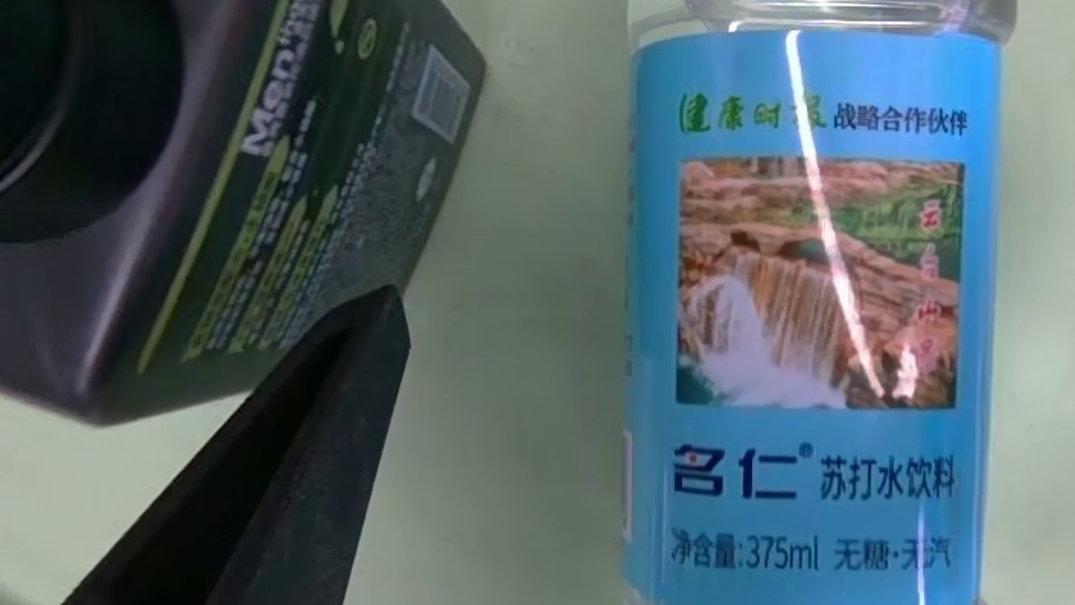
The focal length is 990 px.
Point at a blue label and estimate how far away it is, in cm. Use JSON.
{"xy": [812, 130], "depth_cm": 13.5}
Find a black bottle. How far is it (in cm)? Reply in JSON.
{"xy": [95, 134], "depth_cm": 8.1}
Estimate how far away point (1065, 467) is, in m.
0.201
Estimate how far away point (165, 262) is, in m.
0.096
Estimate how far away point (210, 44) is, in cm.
9.1
